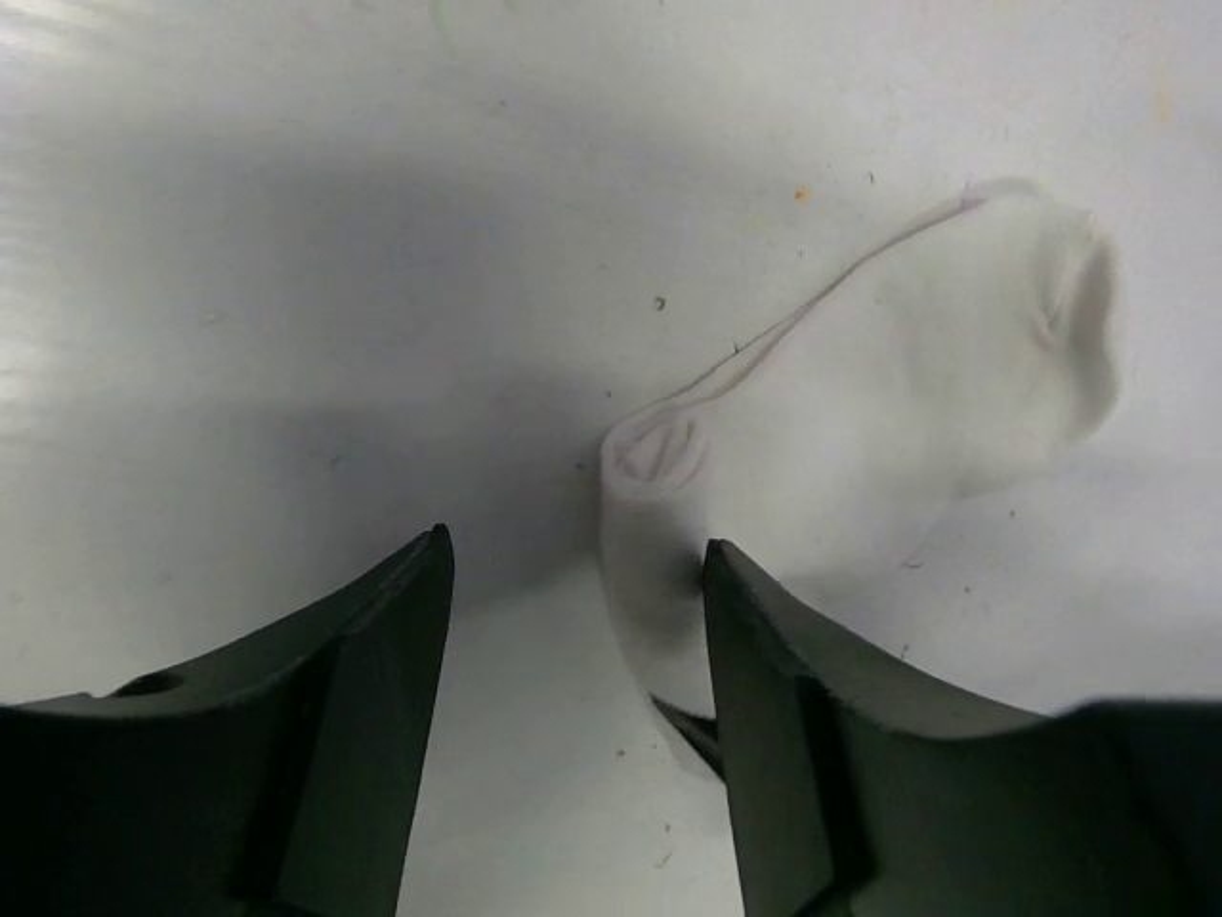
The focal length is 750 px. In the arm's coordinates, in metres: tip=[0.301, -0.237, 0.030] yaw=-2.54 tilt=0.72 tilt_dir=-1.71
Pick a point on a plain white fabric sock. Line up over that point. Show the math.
Plain white fabric sock: pixel (951, 363)
Spot straight below the gripper: (529, 509)
Offset right in the picture ≈ 0.119 m
Offset up in the picture ≈ 0.024 m
Picture right, in the arm's axes = (cos(yaw), sin(yaw)) = (cos(-2.54), sin(-2.54)) = (-0.824, -0.566)
Picture up, in the arm's axes = (-sin(yaw), cos(yaw)) = (0.566, -0.824)
Move = offset right × picture right + offset up × picture up = 0.119 × (-0.824, -0.566) + 0.024 × (0.566, -0.824) = (-0.084, -0.087) m
Goal = tip + move = (0.301, -0.237) + (-0.084, -0.087) = (0.217, -0.324) m
Distance to move = √((-0.084)² + (-0.087)²) = 0.121 m
Lined up to begin with (within 0.02 m)? 0.121 ≥ 0.02, so no
